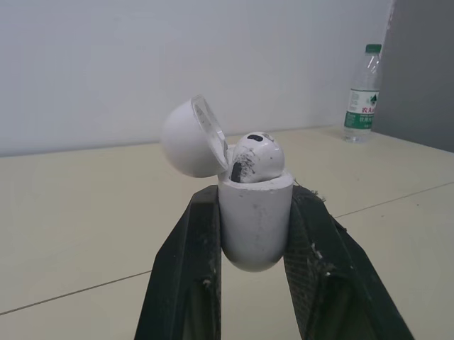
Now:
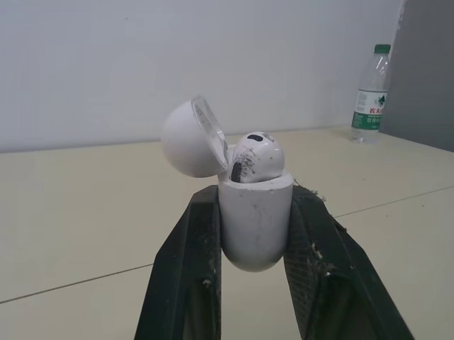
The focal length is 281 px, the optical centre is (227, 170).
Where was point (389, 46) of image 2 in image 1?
[380, 46]
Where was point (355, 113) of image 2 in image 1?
[348, 113]
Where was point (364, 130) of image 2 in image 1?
[356, 130]
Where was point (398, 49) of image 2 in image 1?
[388, 49]
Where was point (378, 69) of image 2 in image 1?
[369, 68]
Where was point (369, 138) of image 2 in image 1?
[361, 137]
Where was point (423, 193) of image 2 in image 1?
[416, 191]
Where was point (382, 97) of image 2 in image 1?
[374, 96]
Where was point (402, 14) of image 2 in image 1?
[392, 14]
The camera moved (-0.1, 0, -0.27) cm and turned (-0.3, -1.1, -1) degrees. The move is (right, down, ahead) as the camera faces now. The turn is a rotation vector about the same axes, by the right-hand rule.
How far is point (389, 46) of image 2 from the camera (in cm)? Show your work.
Match in image 1: (380, 46)
Lens distortion: small
Corrected for the turn = (380, 46) rotated by (0.3, 1.1, 1) degrees = (390, 46)
Shift in x = 390 - 389 = 1 px, too small to triangulate
Estimated depth ~ 63.2 cm
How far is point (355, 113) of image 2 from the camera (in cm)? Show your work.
Match in image 1: (348, 113)
Lens distortion: small
Corrected for the turn = (348, 113) rotated by (0.3, 1.1, 1) degrees = (356, 113)
Shift in x = 356 - 355 = 1 px, too small to triangulate
Estimated depth ~ 69.4 cm
